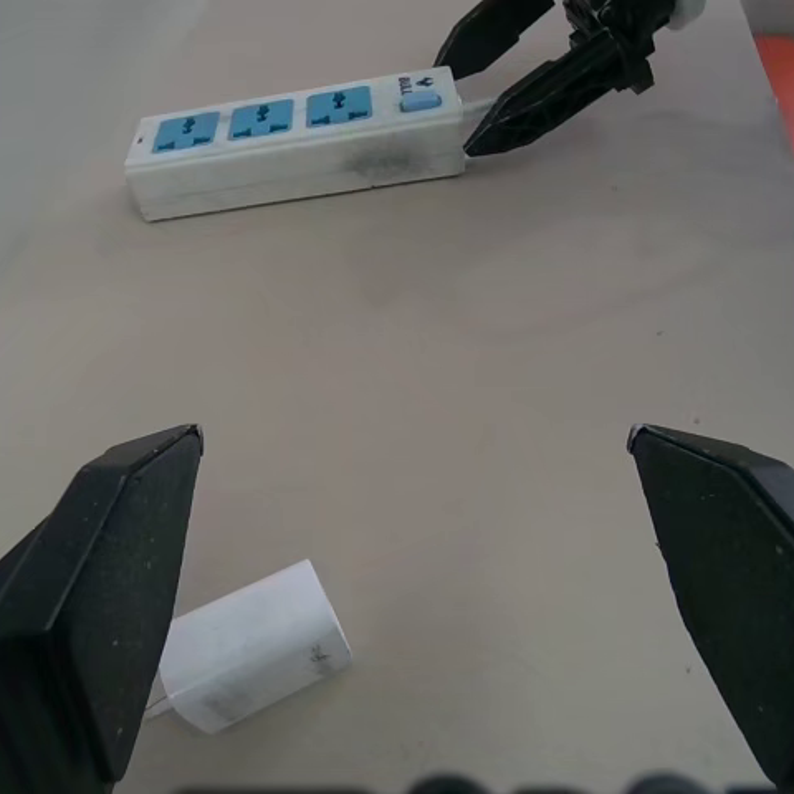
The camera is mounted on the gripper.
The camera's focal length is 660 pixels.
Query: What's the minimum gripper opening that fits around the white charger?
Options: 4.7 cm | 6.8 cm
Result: 4.7 cm
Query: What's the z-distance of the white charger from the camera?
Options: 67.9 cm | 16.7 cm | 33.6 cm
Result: 16.7 cm
